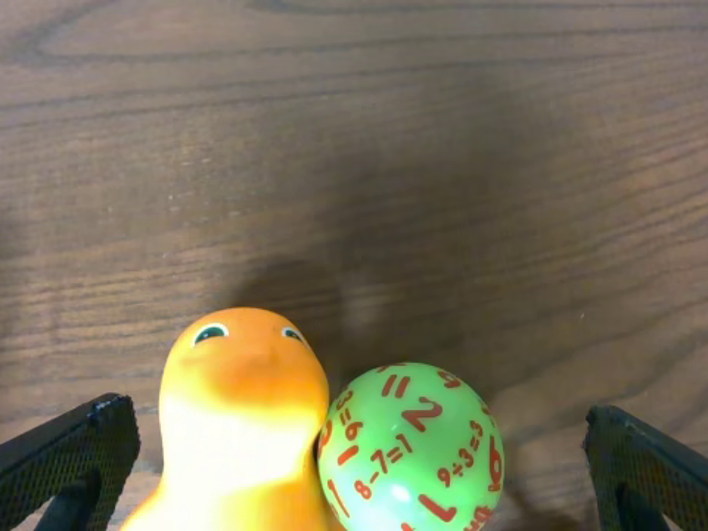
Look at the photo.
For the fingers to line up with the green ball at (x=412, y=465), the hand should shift 1.7 cm right.
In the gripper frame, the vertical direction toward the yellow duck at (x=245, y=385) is down.
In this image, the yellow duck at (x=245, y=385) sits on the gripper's left.
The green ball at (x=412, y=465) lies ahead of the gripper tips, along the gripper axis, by 3.4 cm.
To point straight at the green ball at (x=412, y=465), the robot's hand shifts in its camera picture down.
